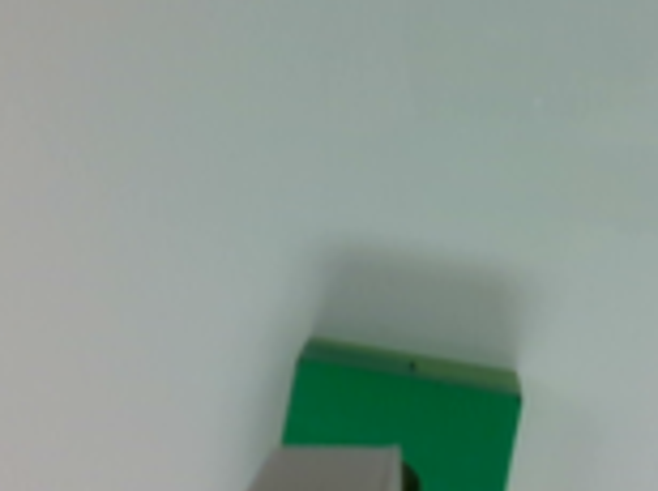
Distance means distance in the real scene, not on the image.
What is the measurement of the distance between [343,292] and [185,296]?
0.142ft

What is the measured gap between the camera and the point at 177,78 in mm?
362

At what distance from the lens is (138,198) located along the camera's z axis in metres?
0.366

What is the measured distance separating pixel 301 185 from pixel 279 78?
0.030 metres

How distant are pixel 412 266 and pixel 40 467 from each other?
0.115 meters

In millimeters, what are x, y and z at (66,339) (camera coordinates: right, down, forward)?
(-71, 25, 372)

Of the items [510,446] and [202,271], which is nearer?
[510,446]

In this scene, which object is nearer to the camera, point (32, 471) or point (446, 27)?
point (446, 27)

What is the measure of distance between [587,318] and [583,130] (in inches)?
2.04

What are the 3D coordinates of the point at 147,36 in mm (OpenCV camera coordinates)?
(-49, -57, 361)

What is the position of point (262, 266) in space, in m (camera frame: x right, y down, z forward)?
(-0.018, 0.006, 0.365)

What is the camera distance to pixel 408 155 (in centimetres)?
35.7

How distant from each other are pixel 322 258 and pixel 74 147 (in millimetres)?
74

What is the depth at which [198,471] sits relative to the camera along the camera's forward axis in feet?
1.221

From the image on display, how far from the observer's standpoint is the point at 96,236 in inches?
14.50

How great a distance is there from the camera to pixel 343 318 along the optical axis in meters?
0.364

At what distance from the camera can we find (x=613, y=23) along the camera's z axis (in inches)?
13.70

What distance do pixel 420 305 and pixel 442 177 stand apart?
3.6cm

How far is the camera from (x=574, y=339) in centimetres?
35.8

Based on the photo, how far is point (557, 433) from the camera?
1.184 ft

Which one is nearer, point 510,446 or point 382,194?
point 510,446
